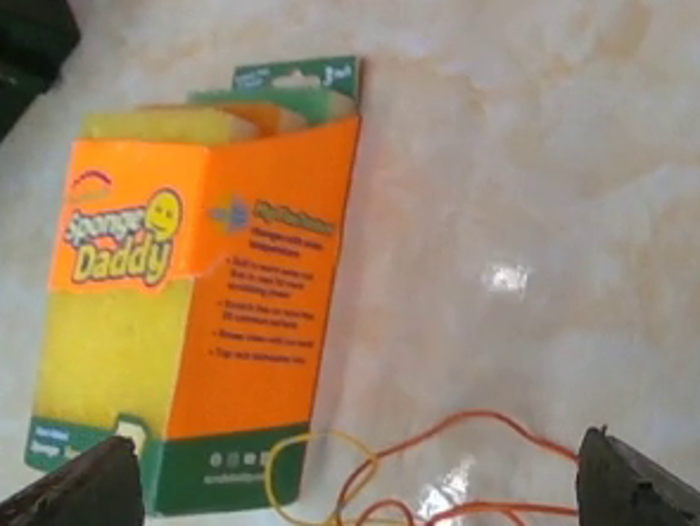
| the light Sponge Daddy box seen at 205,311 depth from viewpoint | 28.3 cm |
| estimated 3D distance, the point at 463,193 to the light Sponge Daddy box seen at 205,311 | 9.1 cm |
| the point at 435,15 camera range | 32.0 cm |
